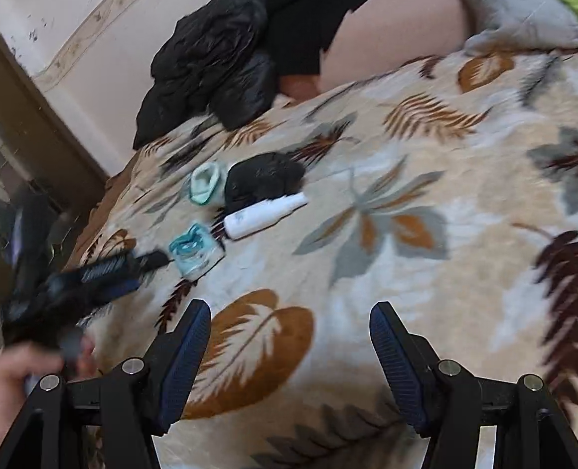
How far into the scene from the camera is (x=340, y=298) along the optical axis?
24.5 cm

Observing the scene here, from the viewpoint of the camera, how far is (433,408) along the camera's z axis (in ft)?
0.206

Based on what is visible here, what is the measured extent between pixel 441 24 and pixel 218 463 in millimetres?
774

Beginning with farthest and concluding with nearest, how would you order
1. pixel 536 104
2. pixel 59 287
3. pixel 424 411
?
1. pixel 536 104
2. pixel 59 287
3. pixel 424 411

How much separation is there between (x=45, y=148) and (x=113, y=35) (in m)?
0.499

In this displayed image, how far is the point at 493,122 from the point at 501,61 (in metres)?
0.213

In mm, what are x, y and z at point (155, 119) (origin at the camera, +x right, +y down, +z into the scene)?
(-357, -306, 723)

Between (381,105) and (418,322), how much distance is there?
0.356 metres

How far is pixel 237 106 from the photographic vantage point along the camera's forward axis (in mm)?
600

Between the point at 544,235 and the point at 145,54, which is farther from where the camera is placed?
the point at 145,54

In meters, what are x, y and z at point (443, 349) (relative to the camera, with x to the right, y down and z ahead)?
(0.102, 0.076, 0.174)

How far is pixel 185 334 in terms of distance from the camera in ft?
0.300

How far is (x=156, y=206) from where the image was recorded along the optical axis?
1.801 feet

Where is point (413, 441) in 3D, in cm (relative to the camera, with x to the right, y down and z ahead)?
(7.5, 12.7, 14.4)

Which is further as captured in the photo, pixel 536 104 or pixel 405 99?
pixel 405 99

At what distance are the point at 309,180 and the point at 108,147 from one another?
112.7 centimetres

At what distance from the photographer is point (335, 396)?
0.617 ft

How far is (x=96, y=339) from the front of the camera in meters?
0.355

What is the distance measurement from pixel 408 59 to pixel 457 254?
1.681ft

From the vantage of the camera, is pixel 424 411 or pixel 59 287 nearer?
pixel 424 411

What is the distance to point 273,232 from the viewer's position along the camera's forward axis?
1.143 feet

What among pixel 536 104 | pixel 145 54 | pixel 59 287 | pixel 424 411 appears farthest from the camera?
pixel 145 54

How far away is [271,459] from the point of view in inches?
6.75
